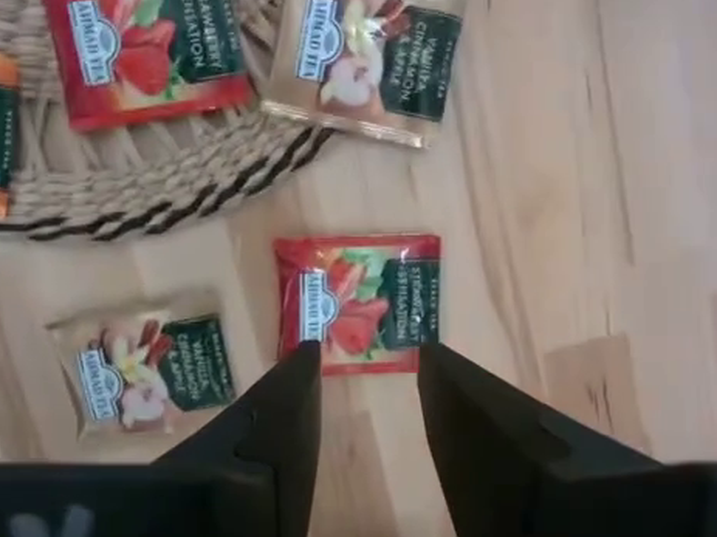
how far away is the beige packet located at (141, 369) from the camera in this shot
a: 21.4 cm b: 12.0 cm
a: 21.4 cm
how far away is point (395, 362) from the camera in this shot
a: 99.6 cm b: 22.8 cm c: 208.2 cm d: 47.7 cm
b: 22.8 cm
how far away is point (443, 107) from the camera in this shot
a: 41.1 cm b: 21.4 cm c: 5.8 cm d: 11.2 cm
b: 21.4 cm
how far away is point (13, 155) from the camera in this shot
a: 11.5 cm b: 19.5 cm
b: 19.5 cm
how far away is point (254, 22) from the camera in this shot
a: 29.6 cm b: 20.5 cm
b: 20.5 cm
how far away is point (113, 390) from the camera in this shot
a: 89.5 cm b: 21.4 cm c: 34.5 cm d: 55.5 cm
b: 21.4 cm
